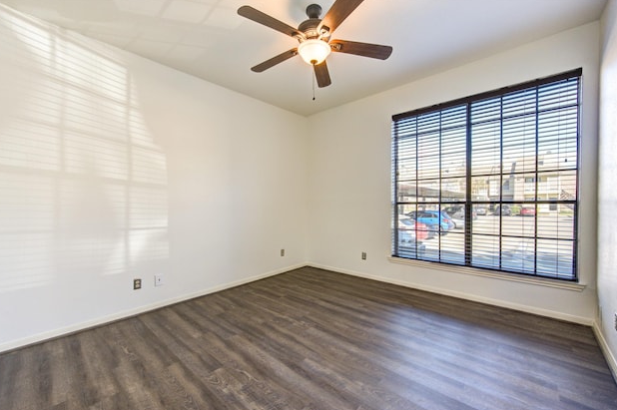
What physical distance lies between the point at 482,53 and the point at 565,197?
1.72m

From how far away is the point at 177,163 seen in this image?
10.3ft

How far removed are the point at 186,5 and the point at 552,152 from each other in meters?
3.65

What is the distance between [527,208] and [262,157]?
3429 millimetres

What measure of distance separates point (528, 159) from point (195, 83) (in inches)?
154

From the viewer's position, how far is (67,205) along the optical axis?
2.38 meters

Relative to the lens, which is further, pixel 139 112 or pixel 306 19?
pixel 139 112

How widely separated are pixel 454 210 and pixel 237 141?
306 cm

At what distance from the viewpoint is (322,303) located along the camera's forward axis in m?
3.08

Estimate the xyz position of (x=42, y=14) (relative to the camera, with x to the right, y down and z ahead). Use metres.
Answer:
(-2.26, -1.61, 2.19)

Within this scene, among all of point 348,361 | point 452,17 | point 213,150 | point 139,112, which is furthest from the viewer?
point 213,150

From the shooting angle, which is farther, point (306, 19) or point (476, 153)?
point (476, 153)

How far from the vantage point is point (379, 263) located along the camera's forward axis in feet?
12.9

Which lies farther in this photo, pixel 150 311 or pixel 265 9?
pixel 150 311

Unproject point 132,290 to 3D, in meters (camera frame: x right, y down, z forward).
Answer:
(-1.89, 0.92, 2.78)

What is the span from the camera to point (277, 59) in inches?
90.4

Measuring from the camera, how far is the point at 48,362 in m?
1.95

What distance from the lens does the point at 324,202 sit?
15.2ft

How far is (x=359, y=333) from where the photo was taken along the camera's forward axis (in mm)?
2381

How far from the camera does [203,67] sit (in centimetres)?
308

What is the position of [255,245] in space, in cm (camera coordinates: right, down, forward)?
(-83, 63, 402)

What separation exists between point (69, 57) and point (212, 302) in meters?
2.84

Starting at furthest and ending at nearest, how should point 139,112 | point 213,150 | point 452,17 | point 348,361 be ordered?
point 213,150 → point 139,112 → point 452,17 → point 348,361
